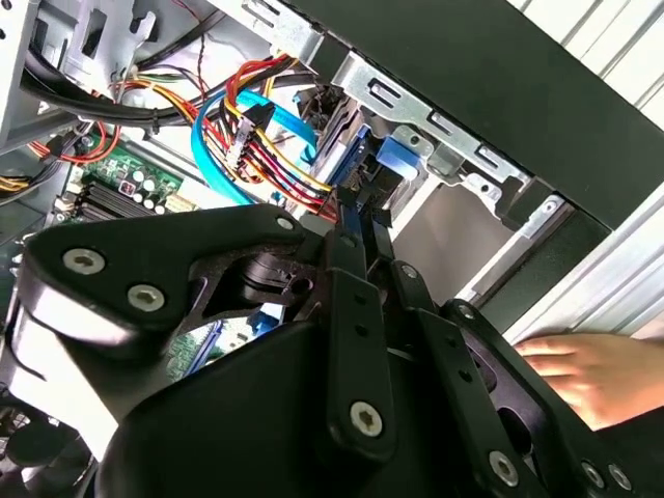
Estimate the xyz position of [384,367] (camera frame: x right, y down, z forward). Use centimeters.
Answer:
(1.0, 2.2, 7.6)

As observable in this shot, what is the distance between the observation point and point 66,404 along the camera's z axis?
0.227ft

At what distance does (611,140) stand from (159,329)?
15.5 centimetres

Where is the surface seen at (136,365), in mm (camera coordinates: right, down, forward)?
(-33, 20, 69)

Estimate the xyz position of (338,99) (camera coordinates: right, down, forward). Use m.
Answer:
(0.005, -0.096, 0.266)

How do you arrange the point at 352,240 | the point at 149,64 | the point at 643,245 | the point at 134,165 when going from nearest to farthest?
the point at 352,240, the point at 149,64, the point at 134,165, the point at 643,245

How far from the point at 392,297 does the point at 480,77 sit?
78 mm

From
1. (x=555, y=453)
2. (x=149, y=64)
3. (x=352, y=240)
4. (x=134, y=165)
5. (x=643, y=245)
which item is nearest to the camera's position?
(x=555, y=453)

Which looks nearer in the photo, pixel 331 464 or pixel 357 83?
pixel 331 464

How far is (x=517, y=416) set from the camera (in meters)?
0.099

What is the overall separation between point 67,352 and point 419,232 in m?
0.267

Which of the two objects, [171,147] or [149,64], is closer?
[149,64]

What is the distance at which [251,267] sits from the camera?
0.107m

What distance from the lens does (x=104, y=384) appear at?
6.4 cm

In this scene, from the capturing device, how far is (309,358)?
3.13 inches

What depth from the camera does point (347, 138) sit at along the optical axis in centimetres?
17.8

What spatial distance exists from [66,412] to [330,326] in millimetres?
49

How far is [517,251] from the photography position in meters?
0.168

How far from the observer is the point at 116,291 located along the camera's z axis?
6.6 cm

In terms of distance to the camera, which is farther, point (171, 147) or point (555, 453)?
point (171, 147)

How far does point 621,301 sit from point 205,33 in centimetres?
42.5

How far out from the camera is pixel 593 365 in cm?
37.6

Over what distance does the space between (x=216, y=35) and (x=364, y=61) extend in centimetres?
18.8
